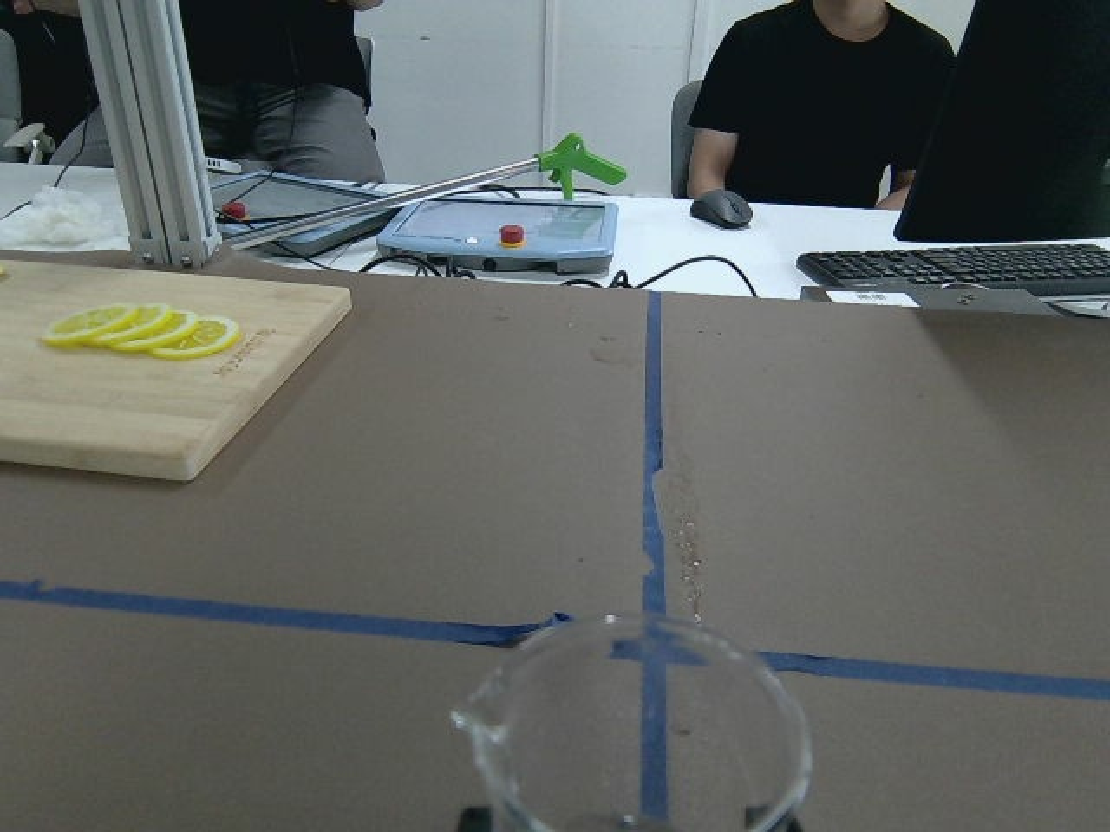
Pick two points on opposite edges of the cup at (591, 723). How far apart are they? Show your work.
True size ≈ 12.7 cm
Opposite edges: (455, 723), (807, 723)
Apparent size = 807 − 455 = 352 px
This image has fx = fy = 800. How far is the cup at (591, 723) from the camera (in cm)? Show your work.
Distance from the camera = focal length × true size ÷ apparent size = 800 × 12.7 ÷ 352 = 28.9 cm
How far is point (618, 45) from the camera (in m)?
2.322
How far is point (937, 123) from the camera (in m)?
0.640
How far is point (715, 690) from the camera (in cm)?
30.2
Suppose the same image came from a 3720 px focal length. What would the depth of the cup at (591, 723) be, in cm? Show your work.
Distance from the camera = focal length × true size ÷ apparent size = 3720 × 12.7 ÷ 352 = 134.2 cm
